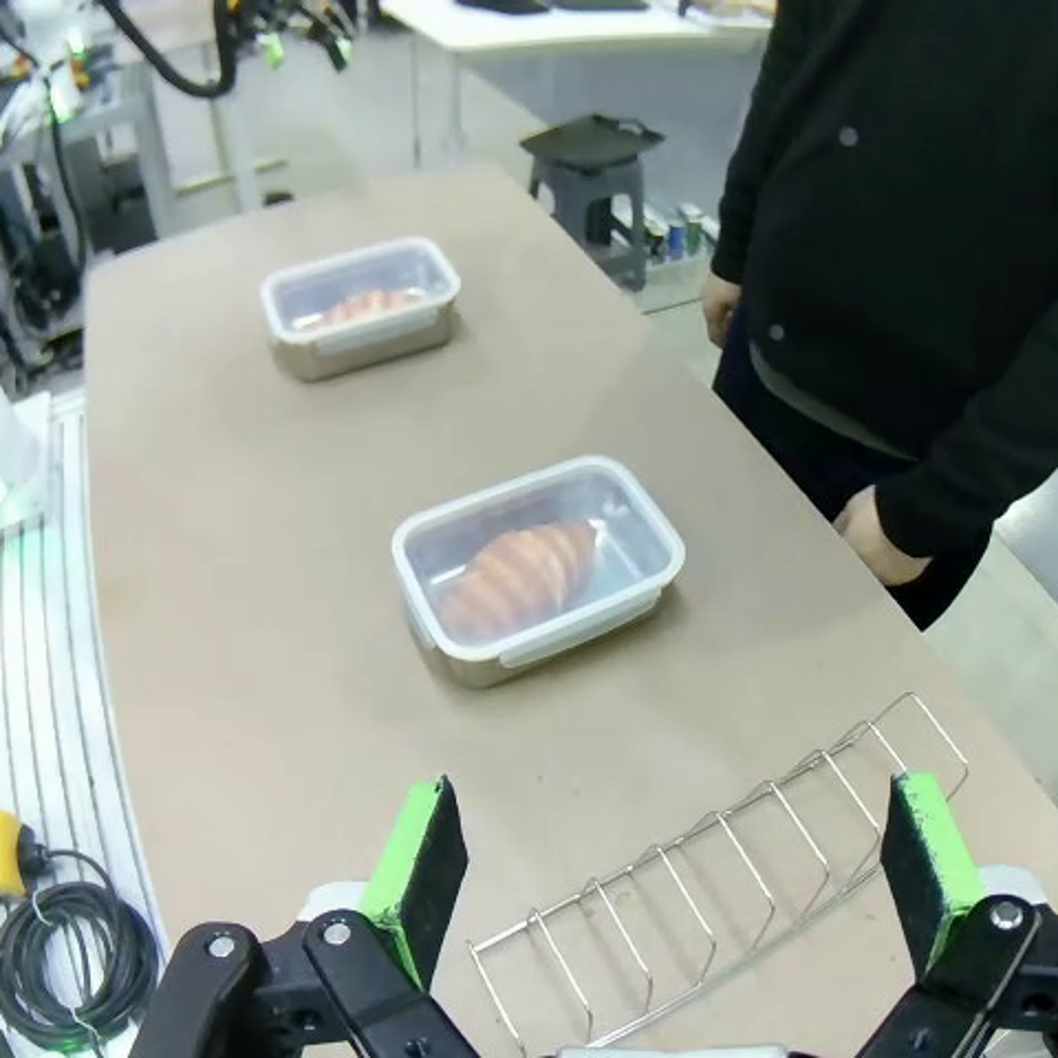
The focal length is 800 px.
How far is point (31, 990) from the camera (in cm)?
45.2
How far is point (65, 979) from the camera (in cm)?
46.8
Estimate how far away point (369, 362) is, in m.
0.75
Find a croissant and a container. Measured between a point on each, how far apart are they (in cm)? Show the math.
Croissant: pixel (519, 583), depth ~ 55.8 cm
Container: pixel (635, 552), depth ~ 61.1 cm
Offset in the image plane ~ 8.6 cm
Depth offset = 61.1 - 55.8 = 5.3 cm
Total distance = sqrt(offset in the image plane**2 + depth offset**2) = sqrt(8.6**2 + 5.3**2) = 10.1 cm
